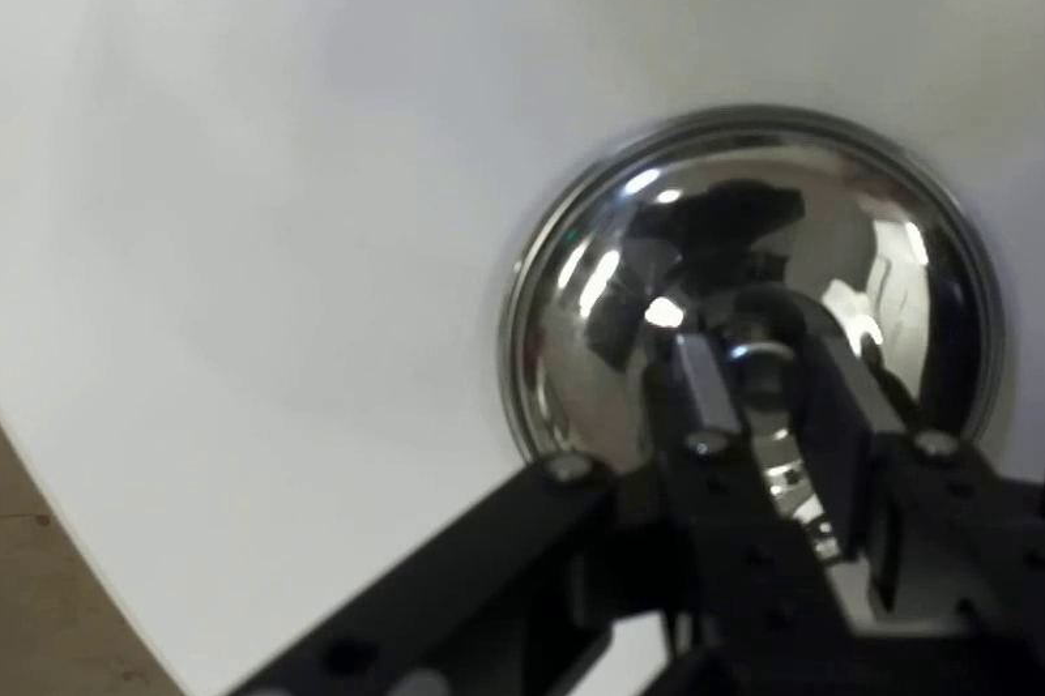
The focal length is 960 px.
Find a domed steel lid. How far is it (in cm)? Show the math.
Position in the image: (760, 197)
Edge pixels: (517, 266), (1001, 324)
Size in pixels = sqrt((1001 - 517)^2 + (324 - 266)^2) = 487 px
Actual size: about 9.4 cm
Depth = focal length * actual size / size in pixels = 960 * 9.4 / 487 = 18.5 cm
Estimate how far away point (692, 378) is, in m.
0.15
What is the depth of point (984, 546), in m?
0.10
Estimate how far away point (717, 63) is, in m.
0.17
